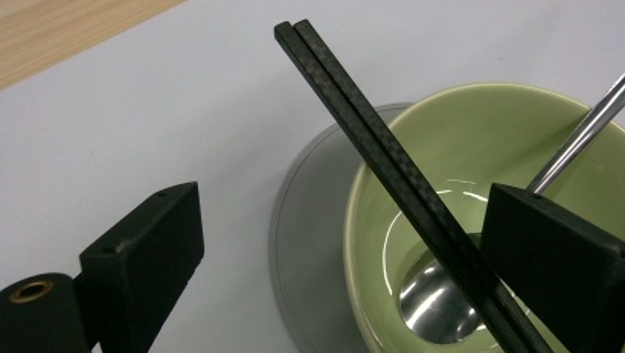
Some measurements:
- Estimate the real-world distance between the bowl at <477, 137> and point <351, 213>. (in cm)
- Looks like 7.7 centimetres.
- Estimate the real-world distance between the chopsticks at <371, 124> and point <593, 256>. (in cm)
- Looks like 6.1 centimetres.
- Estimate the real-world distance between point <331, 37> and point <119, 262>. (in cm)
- Looks like 18.7 centimetres.
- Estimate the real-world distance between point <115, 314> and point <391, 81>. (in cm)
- Looks like 18.3 centimetres.
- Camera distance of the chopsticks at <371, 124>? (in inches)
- Around 4.0 inches.
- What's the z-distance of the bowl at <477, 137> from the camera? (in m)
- The depth is 0.143 metres.
